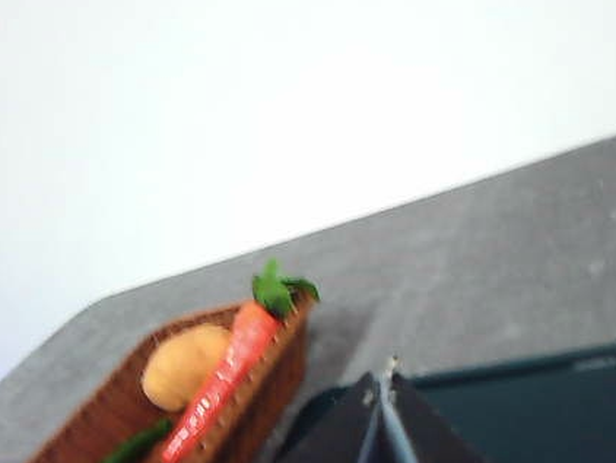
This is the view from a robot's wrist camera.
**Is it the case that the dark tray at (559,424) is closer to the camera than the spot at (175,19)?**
yes

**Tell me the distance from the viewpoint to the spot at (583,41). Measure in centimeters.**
68.0 cm

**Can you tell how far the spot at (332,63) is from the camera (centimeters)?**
79.2 cm

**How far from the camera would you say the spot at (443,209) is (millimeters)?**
766 mm

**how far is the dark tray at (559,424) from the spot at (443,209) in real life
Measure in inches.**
16.7 in

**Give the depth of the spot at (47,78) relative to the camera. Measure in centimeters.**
94.4 cm

